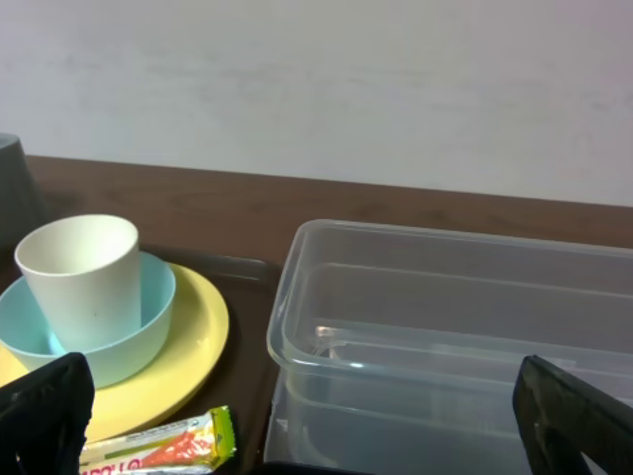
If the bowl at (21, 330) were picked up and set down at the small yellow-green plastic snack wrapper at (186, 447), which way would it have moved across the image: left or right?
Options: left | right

right

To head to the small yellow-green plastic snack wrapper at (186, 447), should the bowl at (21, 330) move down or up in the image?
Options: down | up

down

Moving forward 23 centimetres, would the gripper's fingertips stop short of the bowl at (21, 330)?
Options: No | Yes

No

